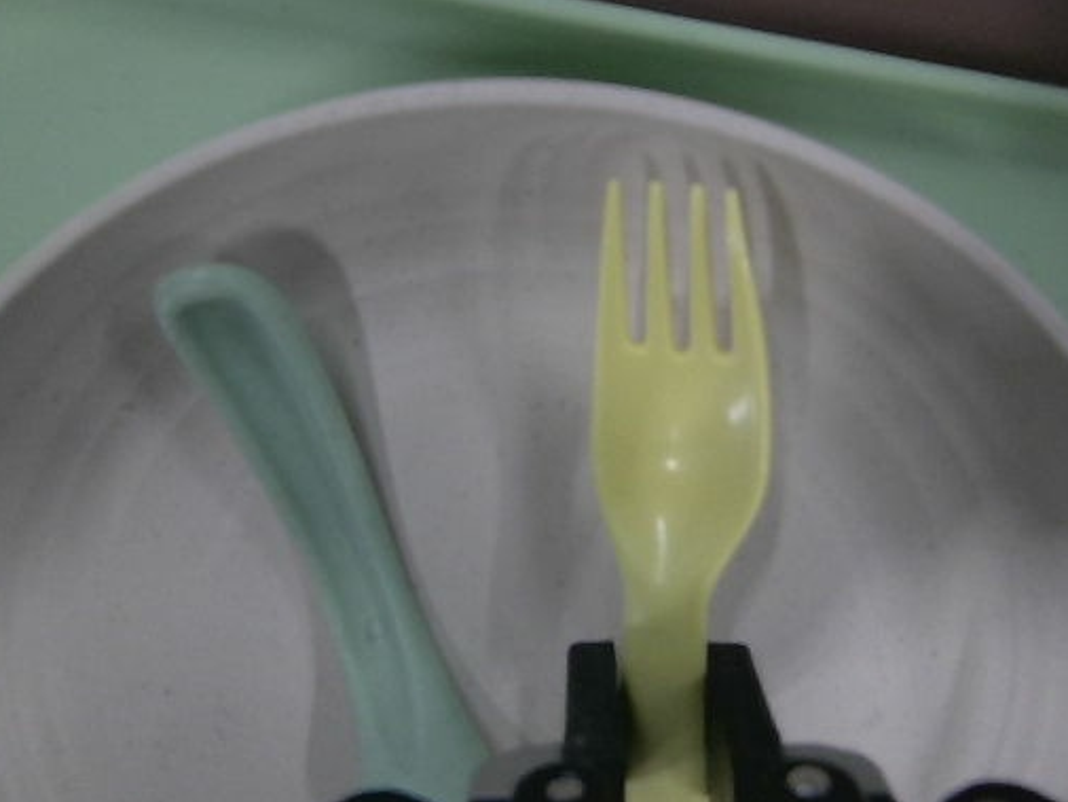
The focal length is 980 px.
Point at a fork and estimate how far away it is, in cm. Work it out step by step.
Position in the image: (677, 403)
Endpoints: (608, 520), (751, 520)
Apparent span = 751 − 608 = 143 px
Real span ≈ 2.2 cm
Depth = focal length × real span / apparent span = 980 × 2.2 / 143 = 15.1 cm
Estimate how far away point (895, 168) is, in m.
0.149
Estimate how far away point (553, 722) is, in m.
0.170
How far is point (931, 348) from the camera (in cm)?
14.9
